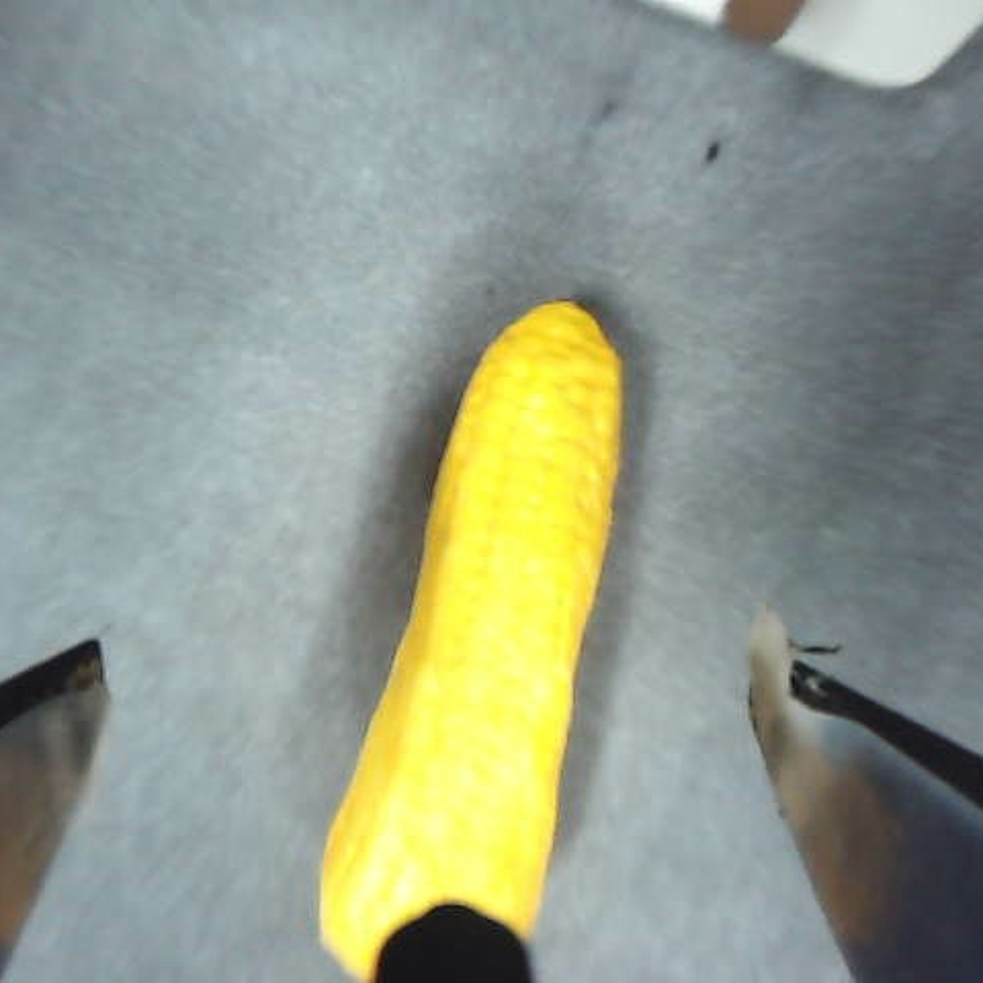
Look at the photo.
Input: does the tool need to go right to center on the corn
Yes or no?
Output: Yes
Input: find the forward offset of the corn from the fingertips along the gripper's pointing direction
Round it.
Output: Approximately 0.03 meters
